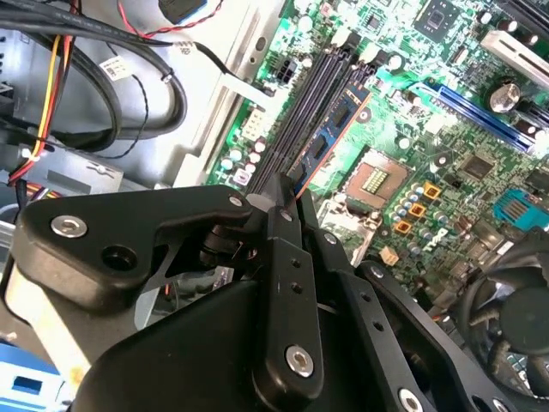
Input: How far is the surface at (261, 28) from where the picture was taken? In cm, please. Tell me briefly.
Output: Depth: 22.4 cm.
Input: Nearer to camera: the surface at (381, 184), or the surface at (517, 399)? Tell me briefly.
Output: Pretty sure it's the surface at (517, 399).
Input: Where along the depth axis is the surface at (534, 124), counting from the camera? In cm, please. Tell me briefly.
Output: 24.2 cm.
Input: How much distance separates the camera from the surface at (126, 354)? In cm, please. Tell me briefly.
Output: Roughly 5.6 cm from the viewpoint.
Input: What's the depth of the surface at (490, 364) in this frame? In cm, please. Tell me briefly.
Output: Looks like 22.5 cm.
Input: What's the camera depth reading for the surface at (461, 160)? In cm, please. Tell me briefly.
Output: About 26.3 cm from the camera.
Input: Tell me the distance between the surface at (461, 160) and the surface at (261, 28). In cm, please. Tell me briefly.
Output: Somewhere around 18.0 cm.
